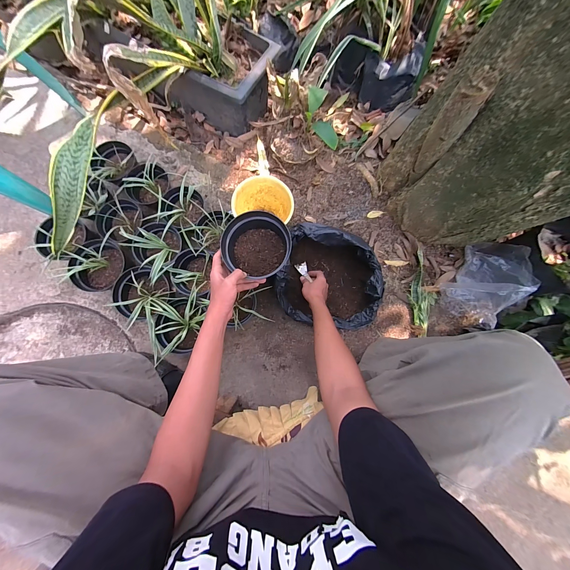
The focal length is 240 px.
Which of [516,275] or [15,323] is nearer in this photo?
[516,275]

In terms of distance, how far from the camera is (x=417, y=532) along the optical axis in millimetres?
206

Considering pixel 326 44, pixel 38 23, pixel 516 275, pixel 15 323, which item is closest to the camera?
pixel 38 23

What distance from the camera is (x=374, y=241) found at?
2.670 feet

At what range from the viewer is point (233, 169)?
0.845 m

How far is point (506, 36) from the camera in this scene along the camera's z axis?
1.307ft

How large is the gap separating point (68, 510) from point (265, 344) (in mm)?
515

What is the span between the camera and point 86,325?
75.1 cm

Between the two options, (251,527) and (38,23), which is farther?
(38,23)

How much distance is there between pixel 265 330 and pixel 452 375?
20.69 inches

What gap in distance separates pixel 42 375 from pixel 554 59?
0.866m

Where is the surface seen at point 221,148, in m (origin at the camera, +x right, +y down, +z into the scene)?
(-0.226, -0.489, 0.869)

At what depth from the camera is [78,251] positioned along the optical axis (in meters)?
0.673

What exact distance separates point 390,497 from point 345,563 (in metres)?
0.068

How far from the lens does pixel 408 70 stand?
2.377 ft

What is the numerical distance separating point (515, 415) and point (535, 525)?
35.15 inches

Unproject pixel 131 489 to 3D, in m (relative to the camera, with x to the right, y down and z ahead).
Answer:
(-0.189, 0.251, 0.299)

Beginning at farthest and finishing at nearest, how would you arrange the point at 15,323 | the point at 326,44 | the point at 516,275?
1. the point at 326,44
2. the point at 15,323
3. the point at 516,275

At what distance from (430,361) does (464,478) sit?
0.460ft

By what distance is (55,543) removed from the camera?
0.909ft

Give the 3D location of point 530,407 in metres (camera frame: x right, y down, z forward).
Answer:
(0.278, 0.139, 0.275)

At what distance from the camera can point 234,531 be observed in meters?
0.285

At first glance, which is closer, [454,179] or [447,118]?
[447,118]
